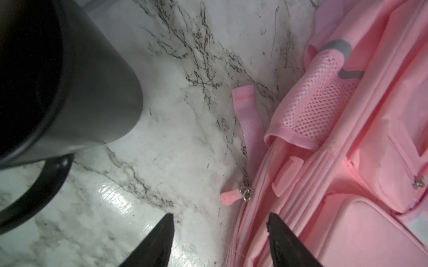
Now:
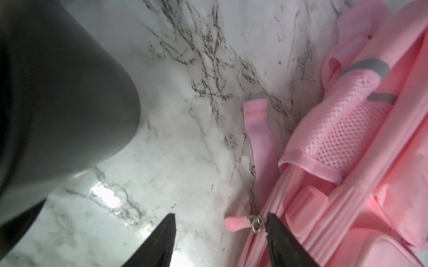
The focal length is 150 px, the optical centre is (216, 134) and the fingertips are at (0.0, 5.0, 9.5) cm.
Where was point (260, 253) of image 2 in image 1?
[251, 219]
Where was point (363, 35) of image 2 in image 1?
[335, 22]
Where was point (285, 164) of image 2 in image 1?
[269, 139]
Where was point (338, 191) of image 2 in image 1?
[314, 156]
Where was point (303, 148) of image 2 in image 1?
[281, 120]
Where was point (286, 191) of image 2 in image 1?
[271, 162]
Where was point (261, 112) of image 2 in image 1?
[249, 97]
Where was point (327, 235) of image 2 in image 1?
[305, 193]
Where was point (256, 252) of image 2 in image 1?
[247, 218]
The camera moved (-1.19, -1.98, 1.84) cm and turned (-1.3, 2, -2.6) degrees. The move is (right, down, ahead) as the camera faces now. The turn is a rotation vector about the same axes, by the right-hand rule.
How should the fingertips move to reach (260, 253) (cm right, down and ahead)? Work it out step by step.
Same point in image 1: (251, 219)
Lens distortion: small
Without the rotation = (251, 219) rotated by (1.3, -2, 2.6) degrees = (241, 215)
Disparity in y = 215 - 253 = -38 px
Pixels from centre = 215 - 134 = 81 px
Depth = (focal length * move down - pixels from centre * move ahead) / disparity = (150 * (-1.98) - 81 * 1.84) / (-38) = (-297 - 149.04) / (-38) = -446.04 / (-38) = 11.7 cm
Right of the camera: about 3.4 cm
Down from the camera: about 8.8 cm
From the fingertips = (right, down, depth) - fingertips = (3.4, 8.8, 11.7) - (0.0, 5.0, 9.5) = (3.4, 3.8, 2.2) cm
Would closing now pinch that exact spot? no
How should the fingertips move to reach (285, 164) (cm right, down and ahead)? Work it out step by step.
Same point in image 1: (269, 139)
Lens distortion: small
Without the rotation = (269, 139) rotated by (1.3, -2, 2.6) degrees = (263, 138)
Disparity in y = 138 - 164 = -26 px
Pixels from centre = 138 - 134 = 4 px
Depth = (focal length * move down - pixels from centre * move ahead) / disparity = (150 * (-1.98) - 4 * 1.84) / (-26) = (-297 - 7.36) / (-26) = -304.36 / (-26) = 11.7 cm
Right of the camera = (x - centre x) * depth / focal length = (285 - 216) * 11.7 / 150 = 5.4 cm
Down from the camera = (y - centre y) * depth / focal length = (164 - 134) * 11.7 / 150 = 2.3 cm
From the fingertips = (right, down, depth) - fingertips = (5.4, 2.3, 11.7) - (0.0, 5.0, 9.5) = (5.4, -2.7, 2.2) cm
Would closing now pinch that exact spot? no
